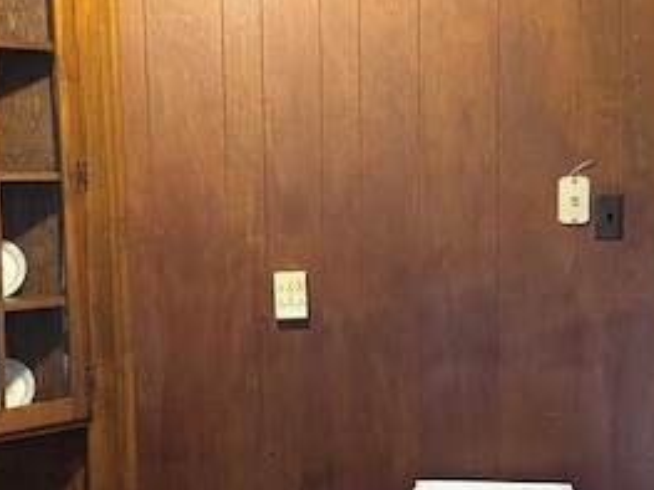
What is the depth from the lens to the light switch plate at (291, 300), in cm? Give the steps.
Edges: (291, 269), (291, 324)
Physical size across the view: about 13.7 cm
Apparent size = 324 - 269 = 55 px
Focal length: about 1120 px
Depth = focal length * physical size / apparent size = 1120 * 13.7 / 55 = 279.0 cm
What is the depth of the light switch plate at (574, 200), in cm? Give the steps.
Edges: (574, 174), (574, 227)
Physical size across the view: about 13.1 cm
Apparent size = 227 - 174 = 53 px
Depth = focal length * physical size / apparent size = 1120 * 13.1 / 53 = 276.8 cm
